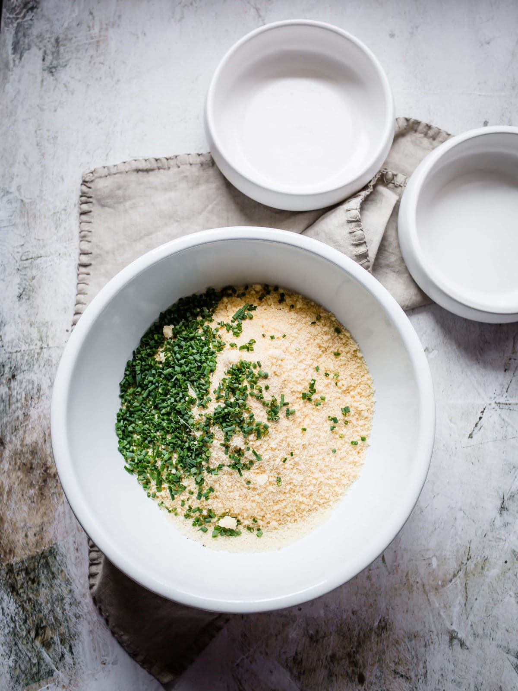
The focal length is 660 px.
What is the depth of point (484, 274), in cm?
47.9
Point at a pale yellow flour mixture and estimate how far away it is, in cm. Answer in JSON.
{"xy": [299, 428], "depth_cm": 41.5}
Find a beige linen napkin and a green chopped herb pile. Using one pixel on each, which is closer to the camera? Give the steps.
Beige linen napkin: at (178, 213), depth ≈ 48.1 cm
Green chopped herb pile: at (184, 392), depth ≈ 41.8 cm
Compare the depths: 41.8 < 48.1
Closer: green chopped herb pile
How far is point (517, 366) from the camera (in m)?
0.485
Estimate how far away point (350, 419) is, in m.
0.429
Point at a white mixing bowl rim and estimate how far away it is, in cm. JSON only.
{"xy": [89, 511], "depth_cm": 37.9}
